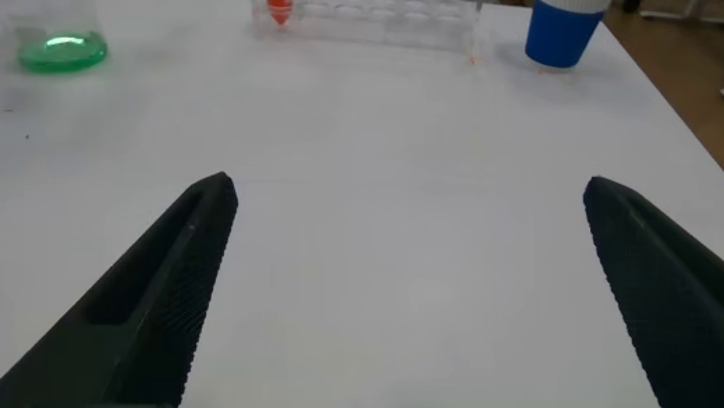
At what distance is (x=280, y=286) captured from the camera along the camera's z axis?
0.267 meters

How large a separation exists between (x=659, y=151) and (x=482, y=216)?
7.84 inches

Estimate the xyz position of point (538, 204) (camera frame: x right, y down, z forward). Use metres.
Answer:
(0.131, 0.000, 0.331)

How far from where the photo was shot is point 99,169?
0.330 m

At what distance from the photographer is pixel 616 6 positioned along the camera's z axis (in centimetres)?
270.4

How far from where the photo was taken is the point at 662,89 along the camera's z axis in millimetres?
1974

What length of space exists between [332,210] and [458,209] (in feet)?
0.295

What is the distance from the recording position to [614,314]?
264 mm

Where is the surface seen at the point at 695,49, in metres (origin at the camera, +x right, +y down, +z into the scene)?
(1.773, -0.822, 2.330)

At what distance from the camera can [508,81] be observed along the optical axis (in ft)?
1.507

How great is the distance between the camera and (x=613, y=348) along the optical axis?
0.816 feet

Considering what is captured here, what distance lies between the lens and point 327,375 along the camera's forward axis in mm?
230

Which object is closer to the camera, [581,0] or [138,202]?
[138,202]

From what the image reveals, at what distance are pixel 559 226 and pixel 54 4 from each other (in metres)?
0.441

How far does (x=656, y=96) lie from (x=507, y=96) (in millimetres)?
165

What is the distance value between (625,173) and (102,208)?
1.293ft

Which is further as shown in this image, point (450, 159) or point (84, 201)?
point (450, 159)

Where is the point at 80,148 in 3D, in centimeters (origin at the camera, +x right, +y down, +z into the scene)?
(-21.2, -4.2, 34.5)

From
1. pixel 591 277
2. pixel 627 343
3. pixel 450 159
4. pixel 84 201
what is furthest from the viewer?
pixel 450 159

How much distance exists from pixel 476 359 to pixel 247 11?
0.475 meters

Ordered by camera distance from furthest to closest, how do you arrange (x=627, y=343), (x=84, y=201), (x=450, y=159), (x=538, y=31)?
1. (x=538, y=31)
2. (x=450, y=159)
3. (x=84, y=201)
4. (x=627, y=343)

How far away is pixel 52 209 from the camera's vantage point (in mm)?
298

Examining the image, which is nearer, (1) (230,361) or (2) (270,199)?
(1) (230,361)
